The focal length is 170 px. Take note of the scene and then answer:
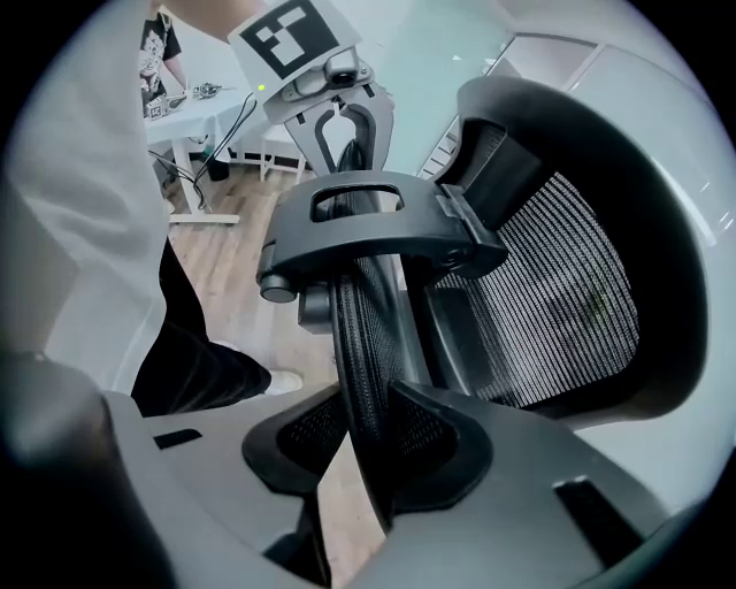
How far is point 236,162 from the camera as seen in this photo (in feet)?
3.796

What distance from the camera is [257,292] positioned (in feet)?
2.725

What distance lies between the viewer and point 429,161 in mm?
1611

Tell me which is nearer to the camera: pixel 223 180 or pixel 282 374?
pixel 282 374

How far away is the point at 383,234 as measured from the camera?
0.330ft

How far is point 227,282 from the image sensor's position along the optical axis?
2.555 ft

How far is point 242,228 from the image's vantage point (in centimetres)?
94.9

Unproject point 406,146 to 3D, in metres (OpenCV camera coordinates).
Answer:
(0.368, -1.428, 1.381)

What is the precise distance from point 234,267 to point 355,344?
1.065 m

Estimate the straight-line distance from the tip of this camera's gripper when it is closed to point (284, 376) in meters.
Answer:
0.782

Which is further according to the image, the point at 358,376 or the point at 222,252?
the point at 222,252

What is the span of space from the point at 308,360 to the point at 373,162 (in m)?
0.853

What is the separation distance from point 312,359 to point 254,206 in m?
1.144

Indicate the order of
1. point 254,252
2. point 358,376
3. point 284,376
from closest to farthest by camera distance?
point 358,376 < point 284,376 < point 254,252

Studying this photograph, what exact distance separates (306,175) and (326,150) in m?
1.694

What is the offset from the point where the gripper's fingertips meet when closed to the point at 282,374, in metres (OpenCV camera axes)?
(-0.390, 0.322, 0.601)

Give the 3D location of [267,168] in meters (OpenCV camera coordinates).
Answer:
(-0.937, -1.151, 1.268)

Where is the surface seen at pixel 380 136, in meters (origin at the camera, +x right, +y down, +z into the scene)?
(0.012, -0.164, 0.145)

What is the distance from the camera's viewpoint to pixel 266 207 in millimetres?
1098

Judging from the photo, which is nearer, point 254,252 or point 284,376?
point 284,376

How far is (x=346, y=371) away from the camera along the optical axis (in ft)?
0.281

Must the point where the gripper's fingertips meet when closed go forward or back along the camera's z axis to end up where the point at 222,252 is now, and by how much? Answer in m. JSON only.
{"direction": "forward", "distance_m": 0.724}

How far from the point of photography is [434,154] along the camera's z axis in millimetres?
1553

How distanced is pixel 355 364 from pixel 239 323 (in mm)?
903

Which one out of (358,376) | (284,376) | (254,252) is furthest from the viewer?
(254,252)

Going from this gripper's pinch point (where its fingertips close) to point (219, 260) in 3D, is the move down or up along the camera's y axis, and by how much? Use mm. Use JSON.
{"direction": "up", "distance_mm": 238}

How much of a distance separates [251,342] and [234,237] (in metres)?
0.671
